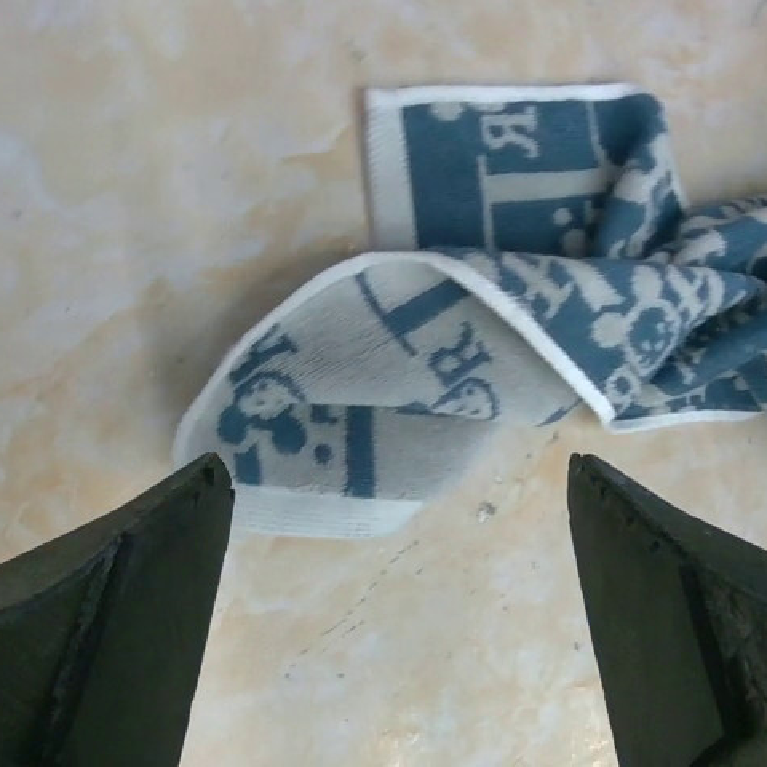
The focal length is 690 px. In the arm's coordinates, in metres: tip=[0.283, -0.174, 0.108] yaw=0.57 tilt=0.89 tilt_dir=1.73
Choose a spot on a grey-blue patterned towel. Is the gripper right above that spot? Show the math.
Grey-blue patterned towel: pixel (553, 294)
Where the gripper would land: (291, 428)
Offset right in the picture ≈ 0.081 m
Offset up in the picture ≈ 0.042 m
Picture right, in the arm's axes = (cos(yaw), sin(yaw)) = (cos(0.57), sin(0.57)) = (0.842, 0.540)
Picture up, in the arm's axes = (-sin(yaw), cos(yaw)) = (-0.540, 0.842)
Move = offset right × picture right + offset up × picture up = 0.081 × (0.842, 0.540) + 0.042 × (-0.540, 0.842) = (0.046, 0.079) m
Goal = tip + move = (0.283, -0.174) + (0.046, 0.079) = (0.329, -0.095) m
Length of the move = √(0.046² + 0.079²) = 0.091 m
Lined up (within 0.02 m)? 0.091 ≥ 0.02, so no
